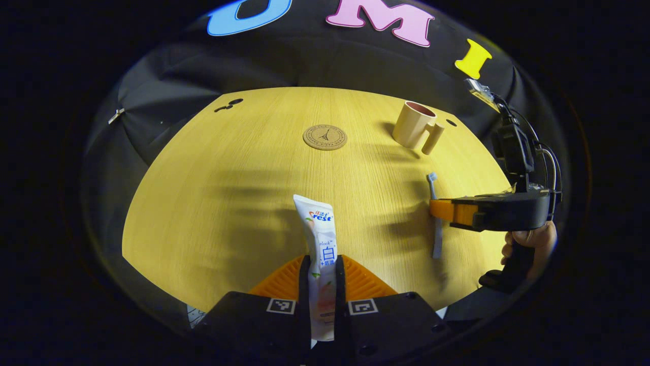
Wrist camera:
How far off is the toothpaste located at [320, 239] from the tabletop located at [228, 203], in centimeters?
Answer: About 16.2cm
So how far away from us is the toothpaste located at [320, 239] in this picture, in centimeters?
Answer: About 12.8cm
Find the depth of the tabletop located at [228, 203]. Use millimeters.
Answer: About 210mm
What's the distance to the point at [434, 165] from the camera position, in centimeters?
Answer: About 28.7cm
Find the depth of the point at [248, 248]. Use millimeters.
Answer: About 175mm
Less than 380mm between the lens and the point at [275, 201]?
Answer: Yes
